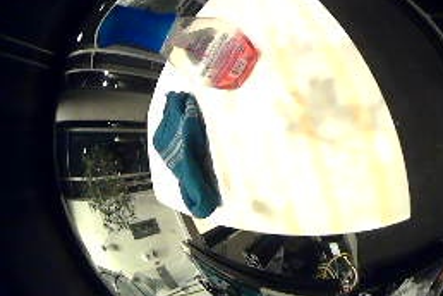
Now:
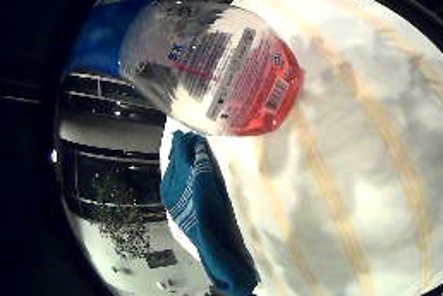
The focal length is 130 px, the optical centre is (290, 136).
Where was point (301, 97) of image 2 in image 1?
[256, 68]
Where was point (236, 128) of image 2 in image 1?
[214, 83]
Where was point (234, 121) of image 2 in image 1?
[213, 79]
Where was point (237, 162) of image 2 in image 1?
[215, 109]
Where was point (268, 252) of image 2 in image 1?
[229, 174]
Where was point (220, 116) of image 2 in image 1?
[207, 75]
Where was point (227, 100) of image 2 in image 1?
[210, 68]
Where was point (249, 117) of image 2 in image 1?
[222, 78]
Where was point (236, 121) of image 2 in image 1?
[214, 79]
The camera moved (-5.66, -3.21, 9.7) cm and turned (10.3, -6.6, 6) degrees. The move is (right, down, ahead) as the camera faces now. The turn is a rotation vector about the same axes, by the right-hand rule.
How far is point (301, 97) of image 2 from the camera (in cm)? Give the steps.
In image 1: (256, 68)
Lens distortion: too large to triangulate
Depth by eye ≈ 13.7 cm
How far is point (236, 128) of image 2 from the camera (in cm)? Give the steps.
In image 1: (214, 83)
Lens distortion: too large to triangulate
Depth by eye ≈ 10.7 cm
